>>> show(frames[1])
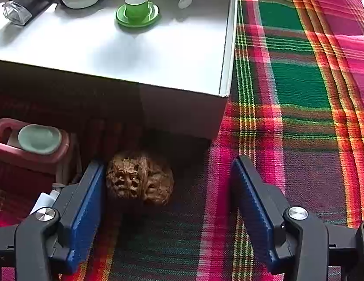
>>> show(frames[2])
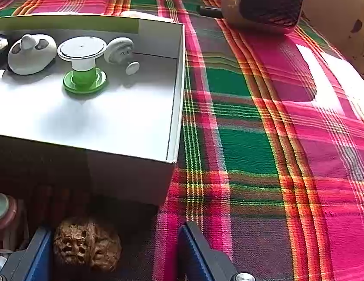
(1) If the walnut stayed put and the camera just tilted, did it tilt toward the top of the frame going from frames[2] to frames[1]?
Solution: No
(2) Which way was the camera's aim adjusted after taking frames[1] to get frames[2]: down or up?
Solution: Up
